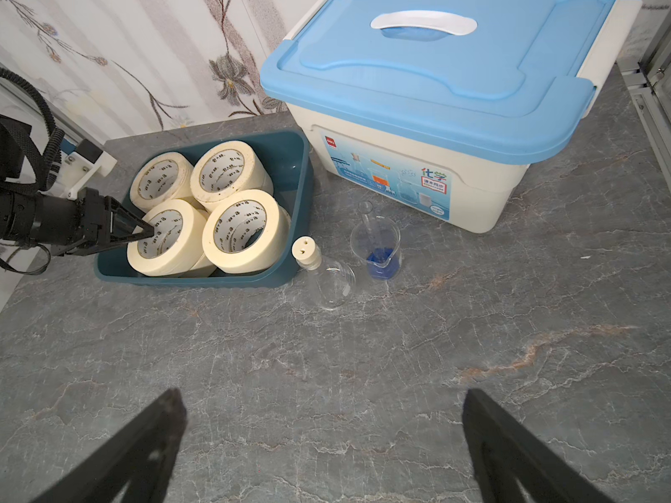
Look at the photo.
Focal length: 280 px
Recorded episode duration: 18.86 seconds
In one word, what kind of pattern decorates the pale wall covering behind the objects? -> Floral
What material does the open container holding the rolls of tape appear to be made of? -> Hard plastic
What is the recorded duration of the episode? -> The recorded duration of the episode is 18.86 seconds.
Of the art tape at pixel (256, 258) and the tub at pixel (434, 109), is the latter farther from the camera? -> no
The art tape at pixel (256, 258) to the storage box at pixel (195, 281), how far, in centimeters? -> Roughly 9.7 cm in a straight line.
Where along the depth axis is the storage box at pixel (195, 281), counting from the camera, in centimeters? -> It's roughly 38.2 cm from the lens.
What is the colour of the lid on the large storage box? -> The lid is light blue.
